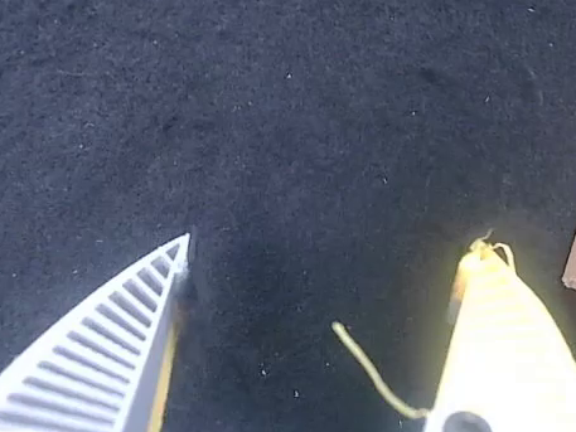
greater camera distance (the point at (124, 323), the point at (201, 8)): the point at (201, 8)
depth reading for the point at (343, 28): 7.4 inches
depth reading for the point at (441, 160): 7.6 inches
